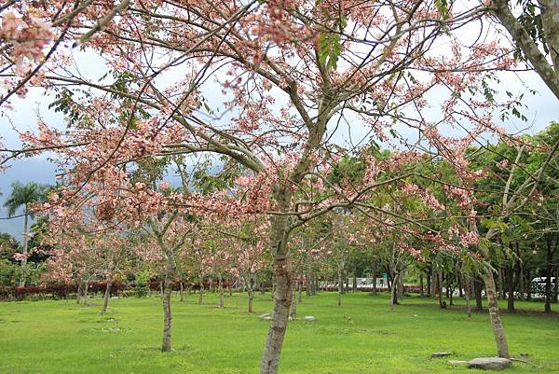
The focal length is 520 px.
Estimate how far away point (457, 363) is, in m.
10.195
